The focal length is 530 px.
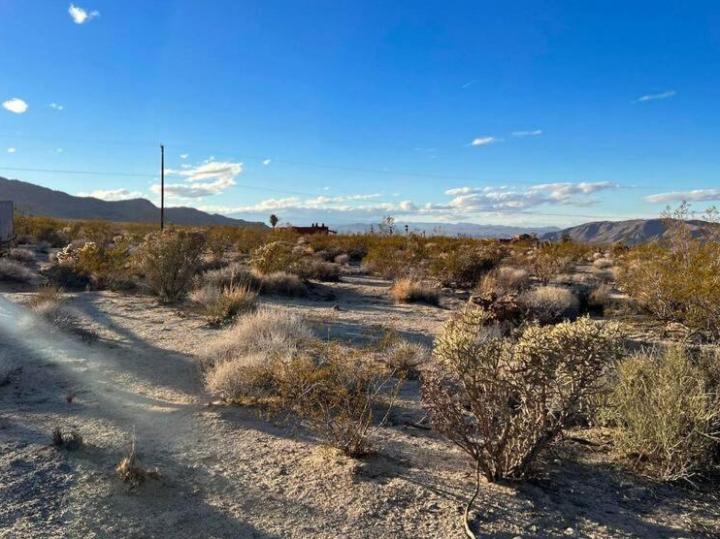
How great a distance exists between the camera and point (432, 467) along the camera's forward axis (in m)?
4.81

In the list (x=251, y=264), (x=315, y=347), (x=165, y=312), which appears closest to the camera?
(x=315, y=347)

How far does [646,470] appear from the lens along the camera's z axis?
4759mm

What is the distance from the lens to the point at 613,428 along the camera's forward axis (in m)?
5.64

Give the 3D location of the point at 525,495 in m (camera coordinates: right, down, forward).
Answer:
(1.30, 1.78, 4.30)

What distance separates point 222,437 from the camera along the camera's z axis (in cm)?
534

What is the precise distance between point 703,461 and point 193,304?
1051 cm

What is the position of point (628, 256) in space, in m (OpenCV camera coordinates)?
(7.65, -0.39, 15.37)

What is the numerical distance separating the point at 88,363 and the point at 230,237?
2433cm

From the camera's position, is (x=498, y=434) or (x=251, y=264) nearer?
(x=498, y=434)

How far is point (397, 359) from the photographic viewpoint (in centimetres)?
760

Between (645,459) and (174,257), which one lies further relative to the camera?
(174,257)

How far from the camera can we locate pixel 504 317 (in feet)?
33.9

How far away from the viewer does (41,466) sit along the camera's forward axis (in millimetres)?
4490

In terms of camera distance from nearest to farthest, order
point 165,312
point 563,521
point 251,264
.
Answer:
point 563,521 → point 165,312 → point 251,264

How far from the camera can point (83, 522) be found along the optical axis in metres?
3.78

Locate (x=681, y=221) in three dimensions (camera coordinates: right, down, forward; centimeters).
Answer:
(705, -107, 1184)

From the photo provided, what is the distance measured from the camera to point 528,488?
14.5 ft

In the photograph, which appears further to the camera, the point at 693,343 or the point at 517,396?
the point at 693,343

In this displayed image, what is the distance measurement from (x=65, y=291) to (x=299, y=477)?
1245 cm

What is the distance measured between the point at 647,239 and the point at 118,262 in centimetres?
1480

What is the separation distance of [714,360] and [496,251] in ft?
47.7

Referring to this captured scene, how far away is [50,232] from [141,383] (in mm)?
30271
